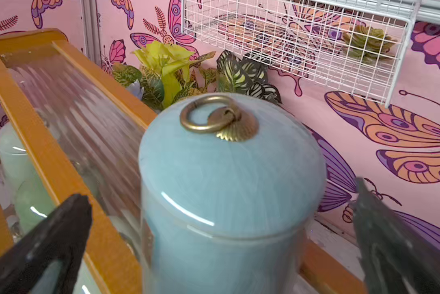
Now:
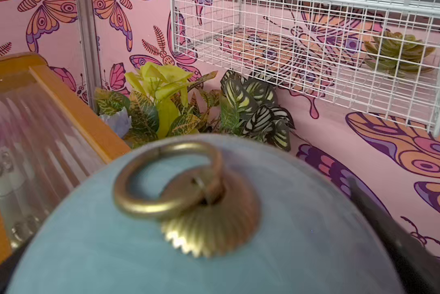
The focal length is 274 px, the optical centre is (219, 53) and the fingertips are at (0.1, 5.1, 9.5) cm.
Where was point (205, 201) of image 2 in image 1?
[235, 119]
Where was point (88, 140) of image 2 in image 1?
[118, 104]
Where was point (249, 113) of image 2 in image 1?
[243, 88]
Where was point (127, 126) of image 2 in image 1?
[140, 96]
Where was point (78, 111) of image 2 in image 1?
[104, 81]
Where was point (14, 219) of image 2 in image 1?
[68, 159]
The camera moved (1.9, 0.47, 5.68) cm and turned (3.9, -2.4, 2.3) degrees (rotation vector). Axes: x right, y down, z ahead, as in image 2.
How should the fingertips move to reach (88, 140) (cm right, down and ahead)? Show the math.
Same point in image 1: (118, 104)
Lens distortion: small
Corrected for the turn = (118, 104) rotated by (-3.9, 2.4, -2.3) degrees = (132, 127)
Parallax in x = 132 − 88 = 44 px
Pixels from centre = 132 − 219 = -87 px
Depth = (focal length × move right − pixels from centre × move ahead) ÷ parallax = (274 × 1.9 − (-87) × 5.68) ÷ 44 = (520.6 − (-494.16)) ÷ 44 = 1014.76 ÷ 44 = 23.1 cm
Right of the camera ≈ -11.1 cm
Down from the camera ≈ 6.9 cm
Offset = (right, down, depth) − fingertips = (-11.1, 6.9, 23.1) − (0.1, 5.1, 9.5) = (-11.2, 1.8, 13.6) cm
If I closed now, would that point be between the fingertips? no
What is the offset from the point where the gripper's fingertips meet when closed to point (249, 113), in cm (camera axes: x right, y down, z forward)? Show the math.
Same point in image 1: (243, 88)
Lens distortion: small
Corrected for the turn = (243, 88) rotated by (-3.9, 2.4, -2.3) degrees = (257, 106)
Parallax in x = 257 − 249 = 8 px, too small to triangulate
Estimated depth ≈ 34.9 cm
Right of the camera ≈ 3.8 cm
Down from the camera ≈ 7.2 cm
Offset = (right, down, depth) − fingertips = (3.8, 7.2, 34.9) − (0.1, 5.1, 9.5) = (3.7, 2.1, 25.4) cm
If I closed now, would that point be between the fingertips? no
